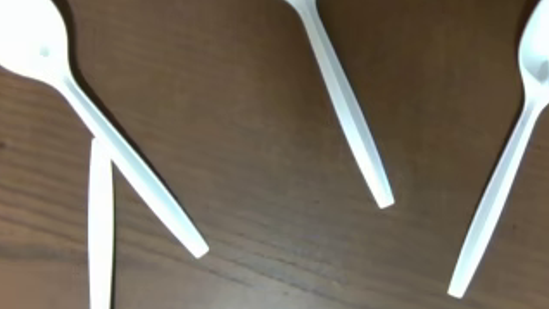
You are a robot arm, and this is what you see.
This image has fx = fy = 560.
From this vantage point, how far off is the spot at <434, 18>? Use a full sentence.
The estimated depth of the spot at <434, 18> from the camera is 27cm.
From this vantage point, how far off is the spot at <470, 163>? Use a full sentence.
The estimated depth of the spot at <470, 163> from the camera is 27cm.
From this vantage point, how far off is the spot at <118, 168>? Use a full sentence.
The estimated depth of the spot at <118, 168> from the camera is 29cm.
